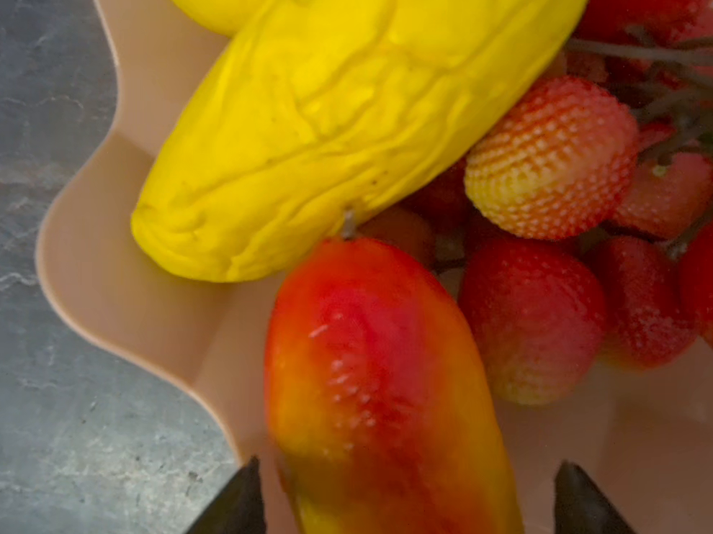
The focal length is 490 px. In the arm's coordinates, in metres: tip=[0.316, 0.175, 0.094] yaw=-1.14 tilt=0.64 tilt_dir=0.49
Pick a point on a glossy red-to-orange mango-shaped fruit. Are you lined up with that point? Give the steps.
Glossy red-to-orange mango-shaped fruit: at (397, 480)
Spot straight below the gripper: (401, 493)
Offset right in the picture: about -0.001 m
Offset up in the picture: about 0.006 m
Picture right, in the arm's axes = (cos(yaw), sin(yaw)) = (cos(-1.14), sin(-1.14)) = (0.418, -0.909)
Picture up, in the arm's axes = (-sin(yaw), cos(yaw)) = (0.909, 0.418)
Move = offset right * picture right + offset up * picture up = -0.001 * (0.418, -0.909) + 0.006 * (0.909, 0.418) = (0.005, 0.003) m
Goal = tip + move = (0.316, 0.175) + (0.005, 0.003) = (0.321, 0.178) m
Length of the move = sqrt(0.005^2 + 0.003^2) = 0.006 m
Lined up (within 0.02 m)? 0.006 < 0.02, so yes
